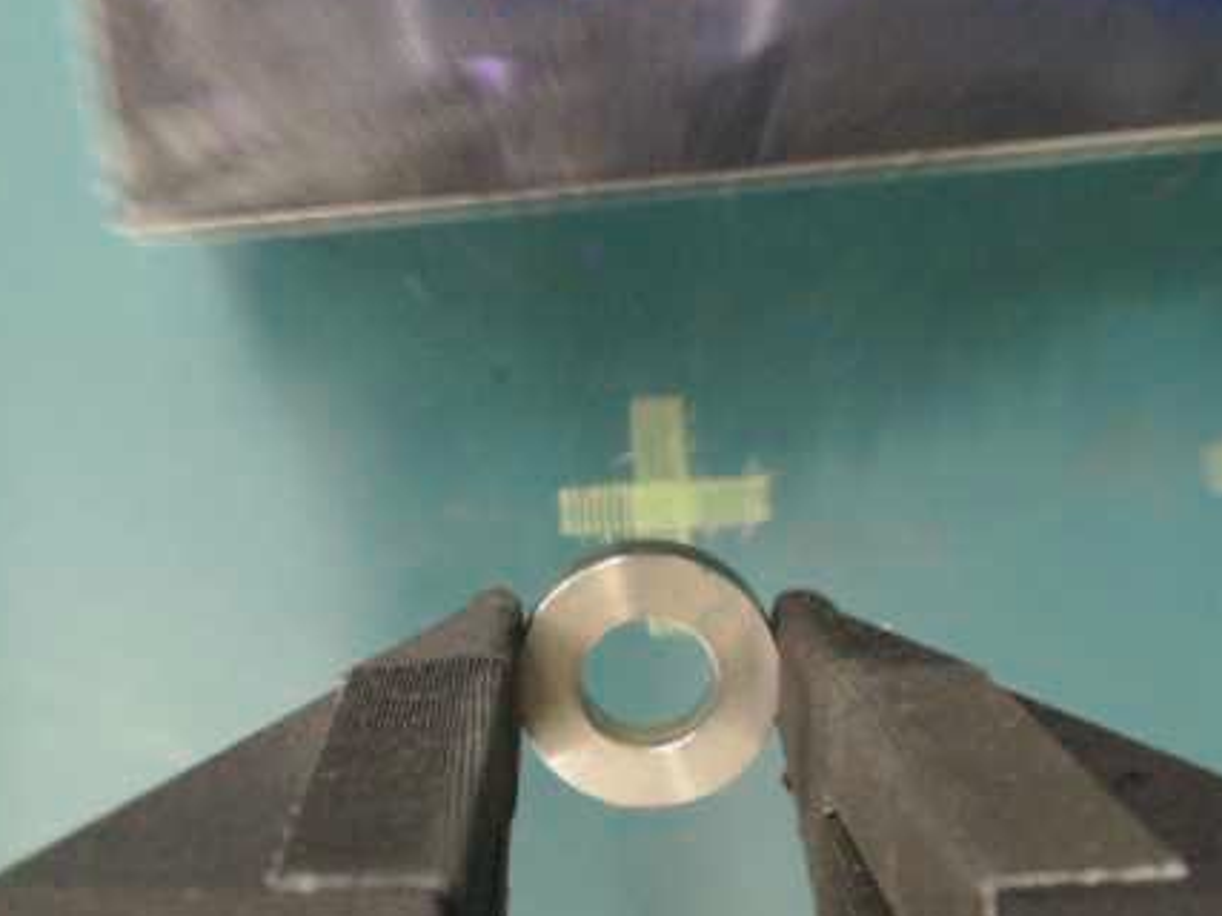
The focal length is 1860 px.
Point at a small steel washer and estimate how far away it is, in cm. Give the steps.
Pixel: (625, 765)
Endpoints: (648, 545), (648, 805)
Apparent size = 805 - 545 = 260 px
Real size ≈ 2.3 cm
Depth = focal length * real size / apparent size = 1860 * 2.3 / 260 = 16.5 cm
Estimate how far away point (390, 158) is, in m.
0.166
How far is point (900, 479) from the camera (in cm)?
20.1
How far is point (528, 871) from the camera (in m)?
0.217
